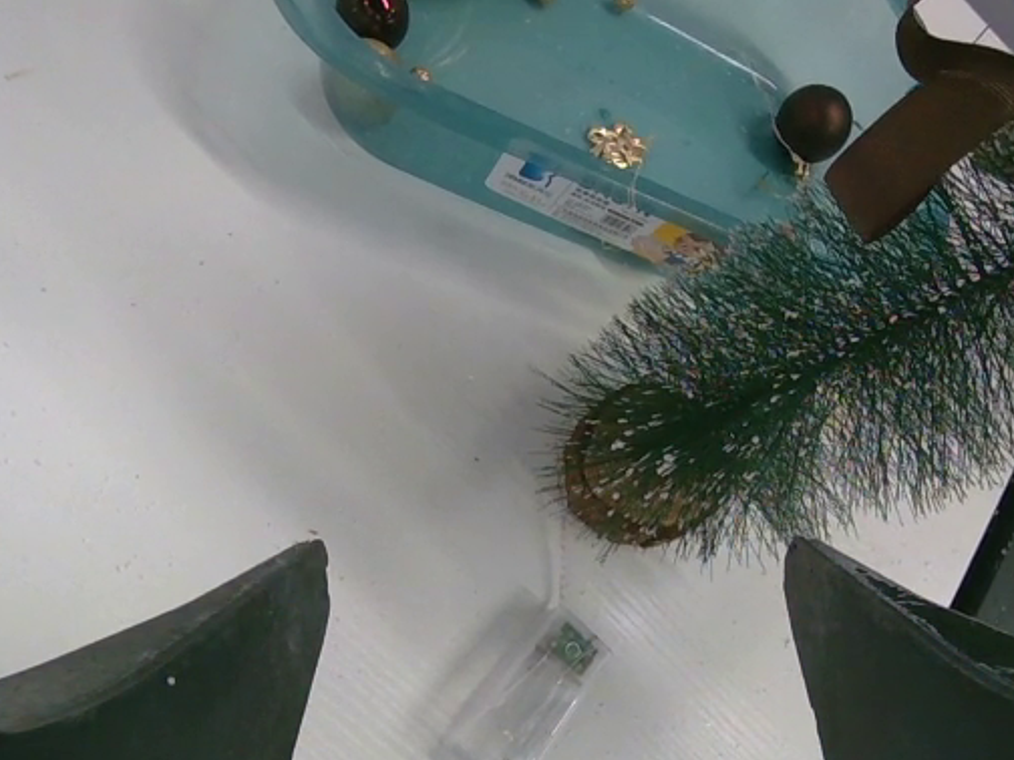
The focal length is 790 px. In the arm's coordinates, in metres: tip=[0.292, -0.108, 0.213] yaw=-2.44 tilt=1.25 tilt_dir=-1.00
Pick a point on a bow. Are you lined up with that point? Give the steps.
Bow: at (974, 87)
Spot straight below the gripper: (388, 662)
Error right in the image ~ 0.078 m
Error up in the image ~ 0.099 m
Image right, in the arm's axes = (cos(yaw), sin(yaw)) = (cos(-2.44), sin(-2.44)) = (-0.764, -0.645)
Image up, in the arm's axes = (-sin(yaw), cos(yaw)) = (0.645, -0.764)
Move = error right * image right + error up * image up = 0.078 * (-0.764, -0.645) + 0.099 * (0.645, -0.764) = (0.004, -0.126) m
Target = tip + move = (0.292, -0.108) + (0.004, -0.126) = (0.296, -0.234) m
Length of the move = sqrt(0.004**2 + (-0.126)**2) = 0.126 m
Lined up (within 0.02 m)? 0.126 >= 0.02, so no
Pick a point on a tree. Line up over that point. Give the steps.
Tree: at (813, 378)
Spot straight below the gripper: (388, 662)
Error right in the image ~ 0.112 m
Error up in the image ~ 0.081 m
Image right, in the arm's axes = (cos(yaw), sin(yaw)) = (cos(-2.44), sin(-2.44)) = (-0.764, -0.645)
Image up, in the arm's axes = (-sin(yaw), cos(yaw)) = (0.645, -0.764)
Move = error right * image right + error up * image up = 0.112 * (-0.764, -0.645) + 0.081 * (0.645, -0.764) = (-0.033, -0.134) m
Target = tip + move = (0.292, -0.108) + (-0.033, -0.134) = (0.259, -0.242) m
Length of the move = sqrt((-0.033)**2 + (-0.134)**2) = 0.138 m
Already lined up (within 0.02 m)? 0.138 >= 0.02, so no
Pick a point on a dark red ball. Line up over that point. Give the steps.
Dark red ball: at (377, 21)
Spot straight below the gripper: (388, 662)
Error right in the image ~ -0.033 m
Error up in the image ~ 0.312 m
Image right, in the arm's axes = (cos(yaw), sin(yaw)) = (cos(-2.44), sin(-2.44)) = (-0.764, -0.645)
Image up, in the arm's axes = (-sin(yaw), cos(yaw)) = (0.645, -0.764)
Move = error right * image right + error up * image up = -0.033 * (-0.764, -0.645) + 0.312 * (0.645, -0.764) = (0.226, -0.217) m
Target = tip + move = (0.292, -0.108) + (0.226, -0.217) = (0.518, -0.325) m
Length of the move = sqrt(0.226**2 + (-0.217)**2) = 0.313 m
Already lined up (within 0.02 m)? 0.313 >= 0.02, so no
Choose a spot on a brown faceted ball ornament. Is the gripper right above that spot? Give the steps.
Brown faceted ball ornament: at (813, 117)
Spot straight below the gripper: (388, 662)
Error right in the image ~ 0.232 m
Error up in the image ~ 0.332 m
Image right, in the arm's axes = (cos(yaw), sin(yaw)) = (cos(-2.44), sin(-2.44)) = (-0.764, -0.645)
Image up, in the arm's axes = (-sin(yaw), cos(yaw)) = (0.645, -0.764)
Move = error right * image right + error up * image up = 0.232 * (-0.764, -0.645) + 0.332 * (0.645, -0.764) = (0.037, -0.403) m
Target = tip + move = (0.292, -0.108) + (0.037, -0.403) = (0.329, -0.511) m
Length of the move = sqrt(0.037**2 + (-0.403)**2) = 0.405 m
Lined up (within 0.02 m)? 0.405 >= 0.02, so no
